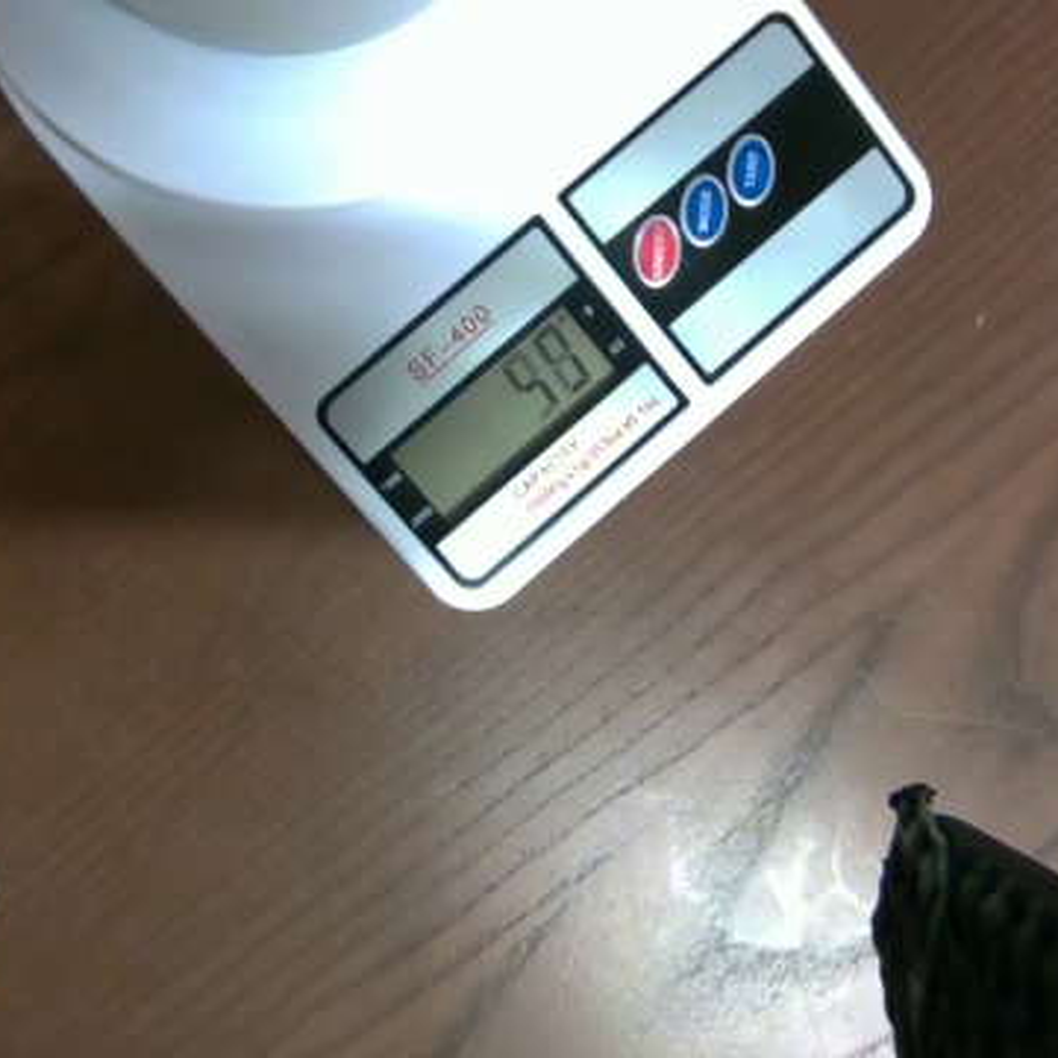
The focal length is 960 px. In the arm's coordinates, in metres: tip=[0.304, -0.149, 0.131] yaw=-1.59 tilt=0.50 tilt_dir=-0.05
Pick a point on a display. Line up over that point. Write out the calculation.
Display: at (545, 377)
Going straight down, the gripper lands at: (423, 691)
Error right in the picture ~ 0.027 m
Error up in the picture ~ 0.074 m
Picture right, in the arm's axes = (cos(yaw), sin(yaw)) = (cos(-1.59), sin(-1.59)) = (-0.019, -1.000)
Picture up, in the arm's axes = (-sin(yaw), cos(yaw)) = (1.000, -0.019)
Move = error right * picture right + error up * picture up = 0.027 * (-0.019, -1.000) + 0.074 * (1.000, -0.019) = (0.073, -0.028) m
Goal = tip + move = (0.304, -0.149) + (0.073, -0.028) = (0.377, -0.177) m
Length of the move = sqrt(0.073**2 + (-0.028)**2) = 0.078 m
Already lined up (within 0.02 m)? 0.078 >= 0.02, so no
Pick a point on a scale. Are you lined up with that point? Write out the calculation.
Scale: at (506, 216)
Going straight down, the gripper lands at: (423, 691)
Error right in the picture ~ 0.018 m
Error up in the picture ~ 0.109 m
Picture right, in the arm's axes = (cos(yaw), sin(yaw)) = (cos(-1.59), sin(-1.59)) = (-0.019, -1.000)
Picture up, in the arm's axes = (-sin(yaw), cos(yaw)) = (1.000, -0.019)
Move = error right * picture right + error up * picture up = 0.018 * (-0.019, -1.000) + 0.109 * (1.000, -0.019) = (0.109, -0.020) m
Goal = tip + move = (0.304, -0.149) + (0.109, -0.020) = (0.413, -0.169) m
Length of the move = sqrt(0.109**2 + (-0.020)**2) = 0.111 m
Lined up (within 0.02 m)? 0.111 >= 0.02, so no
